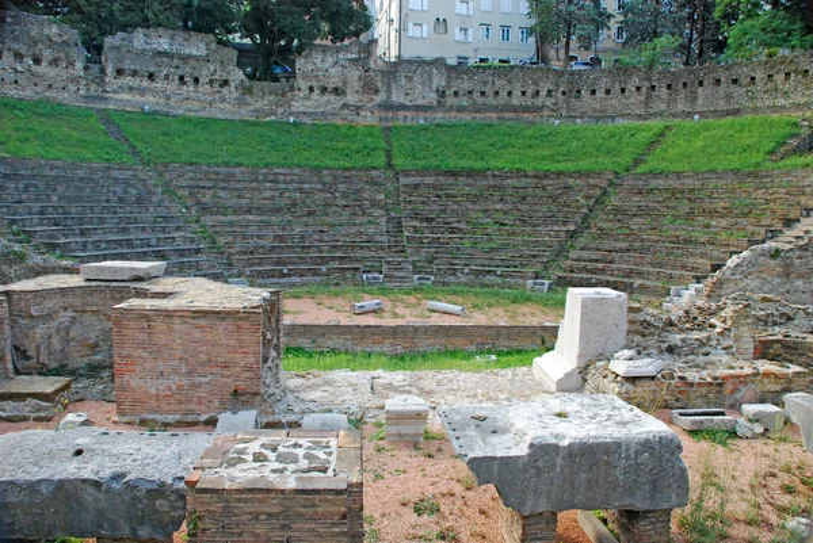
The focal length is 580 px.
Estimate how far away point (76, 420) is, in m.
5.488
